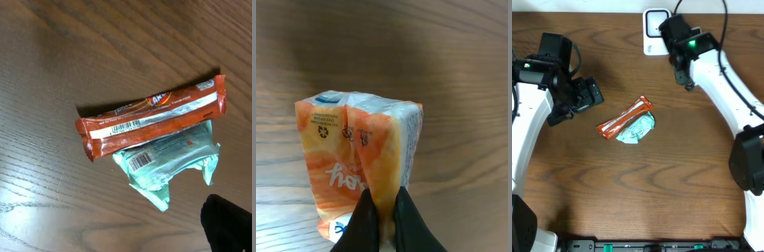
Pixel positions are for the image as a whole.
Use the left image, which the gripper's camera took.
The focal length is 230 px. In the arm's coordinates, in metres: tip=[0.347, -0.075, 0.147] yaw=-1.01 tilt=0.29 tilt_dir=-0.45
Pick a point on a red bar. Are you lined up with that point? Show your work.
Red bar: pixel (154, 115)
Where the gripper would land: (55, 115)
Error right in the image ≈ 0.104 m
Error up in the image ≈ 0.000 m
Image right, in the arm's axes = (cos(yaw), sin(yaw)) = (cos(-1.01), sin(-1.01)) = (0.532, -0.847)
Image up, in the arm's axes = (-sin(yaw), cos(yaw)) = (0.847, 0.532)
Move = error right * image right + error up * image up = 0.104 * (0.532, -0.847) + 0.000 * (0.847, 0.532) = (0.055, -0.088) m
Target = tip + move = (0.347, -0.075) + (0.055, -0.088) = (0.402, -0.163) m
Length of the move = sqrt(0.055^2 + (-0.088)^2) = 0.104 m
Lined up (within 0.02 m)? 0.104 >= 0.02, so no
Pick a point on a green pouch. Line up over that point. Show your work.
Green pouch: pixel (168, 165)
Where the gripper would land: (55, 115)
Error right in the image ≈ 0.112 m
Error up in the image ≈ -0.049 m
Image right, in the arm's axes = (cos(yaw), sin(yaw)) = (cos(-1.01), sin(-1.01)) = (0.532, -0.847)
Image up, in the arm's axes = (-sin(yaw), cos(yaw)) = (0.847, 0.532)
Move = error right * image right + error up * image up = 0.112 * (0.532, -0.847) + (-0.049) * (0.847, 0.532) = (0.018, -0.121) m
Target = tip + move = (0.347, -0.075) + (0.018, -0.121) = (0.365, -0.196) m
Length of the move = sqrt(0.018^2 + (-0.121)^2) = 0.122 m
Lined up before moving (within 0.02 m)? 0.122 >= 0.02, so no
